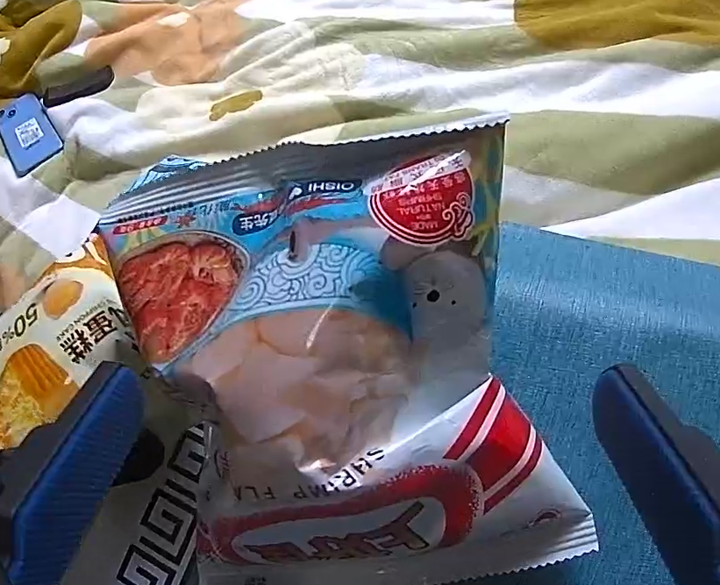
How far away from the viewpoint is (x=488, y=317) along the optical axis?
0.118 meters

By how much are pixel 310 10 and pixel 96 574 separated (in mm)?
634

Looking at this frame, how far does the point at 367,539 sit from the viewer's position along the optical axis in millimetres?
117

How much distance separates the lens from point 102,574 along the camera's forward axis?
16.2 centimetres

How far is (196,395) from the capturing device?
114 millimetres

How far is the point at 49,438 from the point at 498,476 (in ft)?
0.308

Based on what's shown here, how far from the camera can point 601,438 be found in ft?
0.351

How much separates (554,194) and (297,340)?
1.058ft

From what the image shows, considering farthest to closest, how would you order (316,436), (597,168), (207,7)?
(207,7)
(597,168)
(316,436)

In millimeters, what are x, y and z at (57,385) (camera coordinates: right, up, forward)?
(-85, -29, 134)

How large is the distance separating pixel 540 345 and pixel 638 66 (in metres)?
0.374

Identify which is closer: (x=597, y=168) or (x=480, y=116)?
(x=597, y=168)

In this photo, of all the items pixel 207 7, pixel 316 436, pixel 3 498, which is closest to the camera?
pixel 3 498

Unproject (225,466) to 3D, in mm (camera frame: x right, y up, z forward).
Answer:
(-30, -40, 114)

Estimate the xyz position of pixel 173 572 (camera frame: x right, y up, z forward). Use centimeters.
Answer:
(-6.2, -9.7, 15.7)

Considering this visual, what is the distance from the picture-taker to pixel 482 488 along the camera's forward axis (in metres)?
0.116

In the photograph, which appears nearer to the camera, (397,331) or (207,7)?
(397,331)

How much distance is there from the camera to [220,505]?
0.392ft

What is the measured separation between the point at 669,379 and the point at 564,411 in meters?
0.035

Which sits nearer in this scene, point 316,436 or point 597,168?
point 316,436

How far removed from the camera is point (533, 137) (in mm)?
409

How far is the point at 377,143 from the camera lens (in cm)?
12.1

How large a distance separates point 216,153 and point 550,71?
0.346m
